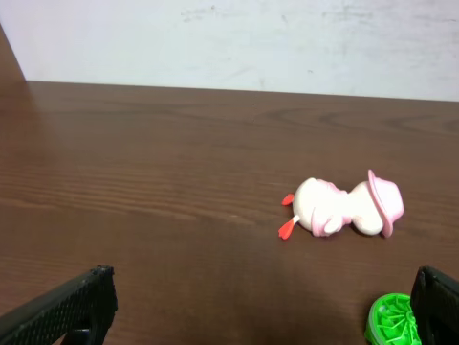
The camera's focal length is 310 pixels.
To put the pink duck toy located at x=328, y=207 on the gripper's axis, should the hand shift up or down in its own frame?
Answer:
down
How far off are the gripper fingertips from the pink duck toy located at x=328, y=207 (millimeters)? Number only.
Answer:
213
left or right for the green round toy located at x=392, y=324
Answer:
right
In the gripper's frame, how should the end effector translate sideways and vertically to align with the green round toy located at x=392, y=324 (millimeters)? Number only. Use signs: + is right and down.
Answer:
(95, 121)
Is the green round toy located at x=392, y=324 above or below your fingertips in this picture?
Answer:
below
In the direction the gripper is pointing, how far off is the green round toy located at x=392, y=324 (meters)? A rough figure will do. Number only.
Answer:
0.08
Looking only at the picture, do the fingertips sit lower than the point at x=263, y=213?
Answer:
yes
